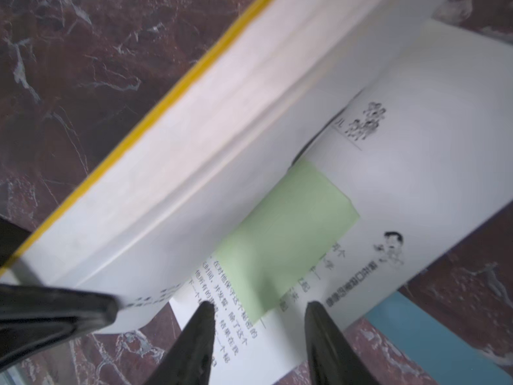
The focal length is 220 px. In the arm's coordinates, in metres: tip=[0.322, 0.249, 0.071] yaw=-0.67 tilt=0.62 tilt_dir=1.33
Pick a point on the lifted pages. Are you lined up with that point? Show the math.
Lifted pages: pixel (221, 112)
Going straight down, the gripper lands at: (284, 273)
Offset right in the picture ≈ 0.006 m, after correcting for the viewing angle (in raw pixels, the point is left of the landing spot)
Offset up in the picture ≈ 0.060 m
Picture right, in the arm's axes = (cos(yaw), sin(yaw)) = (cos(-0.67), sin(-0.67)) = (0.784, -0.621)
Picture up, in the arm's axes = (-sin(yaw), cos(yaw)) = (0.621, 0.784)
Move = offset right × picture right + offset up × picture up = 0.006 × (0.784, -0.621) + 0.060 × (0.621, 0.784) = (0.042, 0.043) m
Goal = tip + move = (0.322, 0.249) + (0.042, 0.043) = (0.364, 0.292) m
Distance to move = √(0.042² + 0.043²) = 0.060 m
Lined up (within 0.02 m)? 0.060 ≥ 0.02, so no
